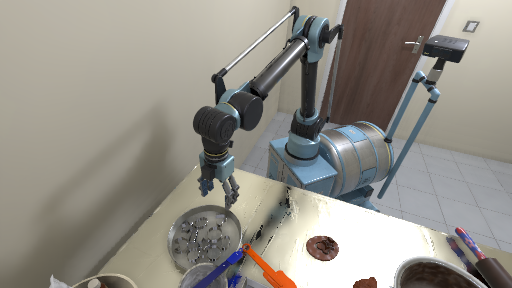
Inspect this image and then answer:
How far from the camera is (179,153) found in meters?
1.136

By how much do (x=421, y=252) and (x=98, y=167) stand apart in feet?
3.506

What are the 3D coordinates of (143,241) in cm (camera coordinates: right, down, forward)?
(-35.2, 30.5, 71.4)

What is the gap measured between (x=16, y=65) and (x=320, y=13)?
240.9 cm

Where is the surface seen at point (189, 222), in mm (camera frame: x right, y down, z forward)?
(-220, 259, 754)

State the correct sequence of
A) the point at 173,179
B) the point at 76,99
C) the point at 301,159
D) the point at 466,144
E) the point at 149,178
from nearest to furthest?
the point at 76,99
the point at 149,178
the point at 173,179
the point at 301,159
the point at 466,144

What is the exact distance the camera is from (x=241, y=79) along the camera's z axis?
1.635 meters

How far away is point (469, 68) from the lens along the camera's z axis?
208.7 centimetres

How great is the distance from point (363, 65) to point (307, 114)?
5.542 feet

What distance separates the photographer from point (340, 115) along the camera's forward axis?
2769mm

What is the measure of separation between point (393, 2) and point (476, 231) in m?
1.983

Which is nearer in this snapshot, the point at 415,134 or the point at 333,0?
the point at 415,134

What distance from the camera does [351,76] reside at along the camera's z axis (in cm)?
248.6

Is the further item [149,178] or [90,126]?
[149,178]

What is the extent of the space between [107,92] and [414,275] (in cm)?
103.7

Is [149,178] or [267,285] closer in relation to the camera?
[267,285]

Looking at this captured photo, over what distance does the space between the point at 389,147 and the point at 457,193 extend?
1.188 m

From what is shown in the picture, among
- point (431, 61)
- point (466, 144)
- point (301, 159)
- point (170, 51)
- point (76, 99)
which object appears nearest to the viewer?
point (76, 99)

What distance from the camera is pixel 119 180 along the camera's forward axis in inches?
32.33

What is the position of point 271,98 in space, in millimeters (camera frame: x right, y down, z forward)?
(176, -516, 2587)

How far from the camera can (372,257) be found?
0.711 metres

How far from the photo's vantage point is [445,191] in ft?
6.618

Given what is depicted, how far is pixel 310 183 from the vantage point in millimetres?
1194
